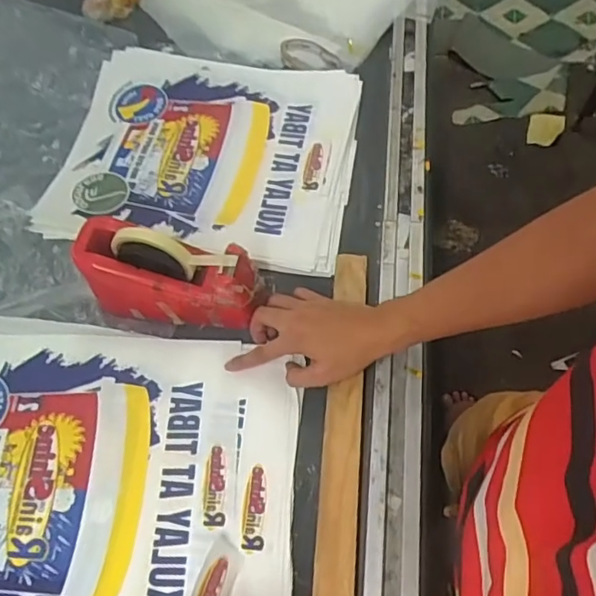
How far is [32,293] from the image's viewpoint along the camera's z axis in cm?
69.0

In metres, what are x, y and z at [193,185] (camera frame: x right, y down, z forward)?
(-0.143, -0.155, 0.767)

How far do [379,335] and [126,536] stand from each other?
1.062ft

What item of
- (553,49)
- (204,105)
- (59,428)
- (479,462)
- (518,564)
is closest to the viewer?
(518,564)

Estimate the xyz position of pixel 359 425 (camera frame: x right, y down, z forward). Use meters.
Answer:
(0.063, 0.132, 0.576)

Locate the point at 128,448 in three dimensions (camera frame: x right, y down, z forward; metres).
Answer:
(-0.181, 0.160, 0.597)

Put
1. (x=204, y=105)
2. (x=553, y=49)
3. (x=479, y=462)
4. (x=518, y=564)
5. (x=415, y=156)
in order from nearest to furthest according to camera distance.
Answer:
1. (x=518, y=564)
2. (x=479, y=462)
3. (x=415, y=156)
4. (x=204, y=105)
5. (x=553, y=49)

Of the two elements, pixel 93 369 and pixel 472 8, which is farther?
pixel 472 8

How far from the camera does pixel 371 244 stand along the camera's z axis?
70.7 cm

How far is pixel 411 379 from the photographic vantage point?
59.9cm

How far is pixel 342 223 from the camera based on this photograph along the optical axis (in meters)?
0.724

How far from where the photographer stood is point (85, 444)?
60.1cm

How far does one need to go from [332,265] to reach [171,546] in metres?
0.360

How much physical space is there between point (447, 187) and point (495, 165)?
0.590 feet

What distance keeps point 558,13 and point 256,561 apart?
2.239m

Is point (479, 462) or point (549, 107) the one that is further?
point (549, 107)

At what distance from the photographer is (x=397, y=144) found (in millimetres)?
783

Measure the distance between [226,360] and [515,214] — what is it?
1310 mm

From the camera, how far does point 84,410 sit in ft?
2.025

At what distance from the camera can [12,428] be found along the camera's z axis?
61.1cm

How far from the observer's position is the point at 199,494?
1.872 ft

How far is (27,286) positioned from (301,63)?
1.761 ft

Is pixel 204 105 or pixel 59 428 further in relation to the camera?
pixel 204 105
